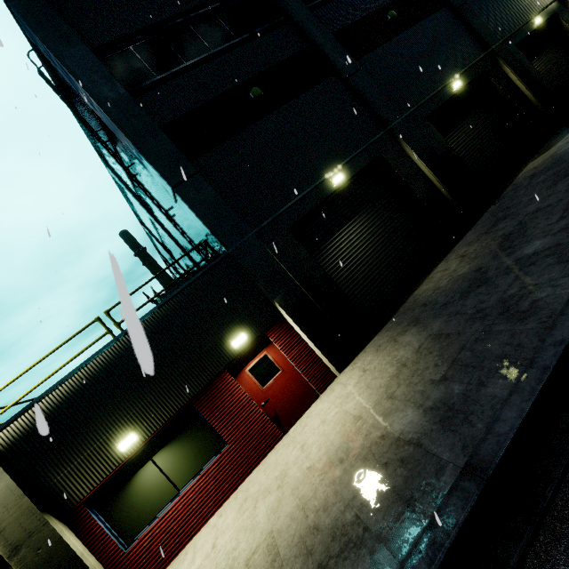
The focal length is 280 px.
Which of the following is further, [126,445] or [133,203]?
[133,203]

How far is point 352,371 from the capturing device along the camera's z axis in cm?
798

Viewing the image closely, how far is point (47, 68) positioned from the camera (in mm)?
10508

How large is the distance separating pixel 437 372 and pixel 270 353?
14.9 feet

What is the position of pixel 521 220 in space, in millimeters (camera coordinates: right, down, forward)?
(6689, -1820, 8031)

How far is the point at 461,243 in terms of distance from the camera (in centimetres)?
1011

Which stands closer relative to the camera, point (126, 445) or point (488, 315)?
point (488, 315)

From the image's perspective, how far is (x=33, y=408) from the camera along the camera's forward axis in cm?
675

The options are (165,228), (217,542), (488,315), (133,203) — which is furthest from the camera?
(133,203)

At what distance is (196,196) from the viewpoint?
28.0 feet

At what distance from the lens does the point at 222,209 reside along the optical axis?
28.3ft

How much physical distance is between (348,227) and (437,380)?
636 cm

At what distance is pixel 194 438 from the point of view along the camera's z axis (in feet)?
24.6

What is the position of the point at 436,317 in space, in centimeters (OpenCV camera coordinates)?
(372, 81, 695)

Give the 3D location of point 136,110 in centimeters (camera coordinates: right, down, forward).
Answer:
(-451, -530, 867)

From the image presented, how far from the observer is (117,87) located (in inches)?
342

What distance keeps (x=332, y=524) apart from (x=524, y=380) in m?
3.35

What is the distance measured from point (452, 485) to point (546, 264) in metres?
4.68

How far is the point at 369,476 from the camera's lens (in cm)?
438

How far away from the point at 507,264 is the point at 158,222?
1579 centimetres

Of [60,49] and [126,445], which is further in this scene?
[60,49]

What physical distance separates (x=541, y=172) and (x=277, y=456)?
12.8m

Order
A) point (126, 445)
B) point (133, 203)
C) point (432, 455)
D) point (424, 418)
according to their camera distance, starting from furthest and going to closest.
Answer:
point (133, 203) > point (126, 445) > point (424, 418) > point (432, 455)
